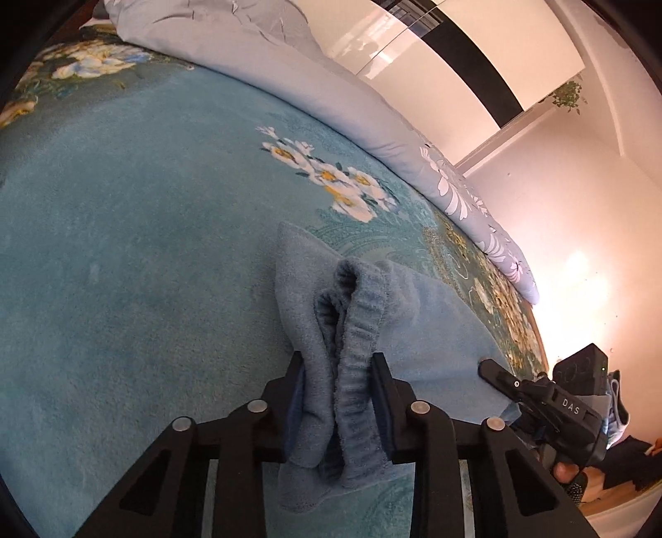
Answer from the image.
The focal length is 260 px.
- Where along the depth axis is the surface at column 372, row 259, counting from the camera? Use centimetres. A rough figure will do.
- 27 cm
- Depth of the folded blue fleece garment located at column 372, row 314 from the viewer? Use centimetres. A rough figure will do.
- 12 cm
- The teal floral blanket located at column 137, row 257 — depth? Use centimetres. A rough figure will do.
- 12 cm
